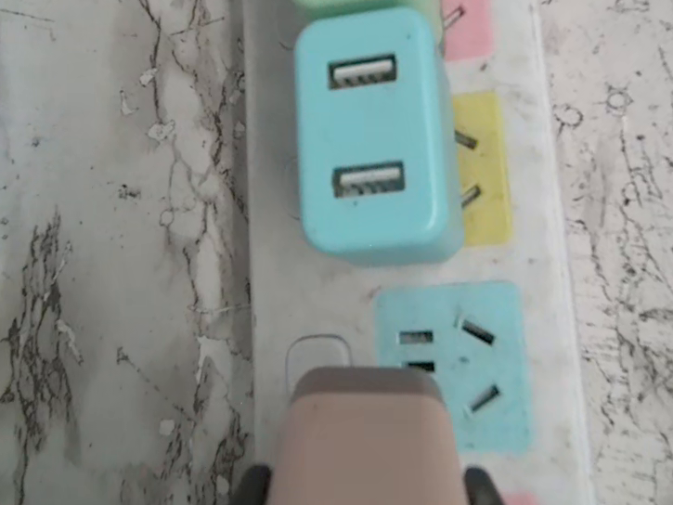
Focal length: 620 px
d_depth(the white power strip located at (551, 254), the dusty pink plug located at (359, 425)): 46 mm
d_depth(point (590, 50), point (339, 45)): 56 mm
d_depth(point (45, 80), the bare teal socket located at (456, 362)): 64 mm
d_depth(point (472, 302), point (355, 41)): 36 mm
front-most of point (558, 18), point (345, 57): Point (345, 57)
